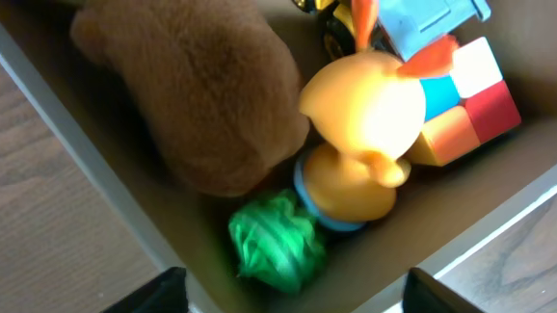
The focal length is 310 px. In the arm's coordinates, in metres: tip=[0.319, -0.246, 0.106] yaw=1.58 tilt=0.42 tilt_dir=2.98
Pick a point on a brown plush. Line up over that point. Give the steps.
Brown plush: pixel (197, 53)
Going straight down, the gripper lands at: (279, 234)
Error right in the image ≈ -0.030 m
Error up in the image ≈ 0.073 m
Image right, in the arm's axes = (cos(yaw), sin(yaw)) = (cos(1.58), sin(1.58)) = (-0.009, 1.000)
Image up, in the arm's axes = (-sin(yaw), cos(yaw)) = (-1.000, -0.009)
Move = error right × image right + error up × image up = -0.030 × (-0.009, 1.000) + 0.073 × (-1.000, -0.009) = (-0.073, -0.031) m
Goal = tip + move = (0.319, -0.246) + (-0.073, -0.031) = (0.246, -0.277) m
Distance to move = √((-0.073)² + (-0.031)²) = 0.079 m
Lined up already (within 0.02 m)? 0.079 ≥ 0.02, so no
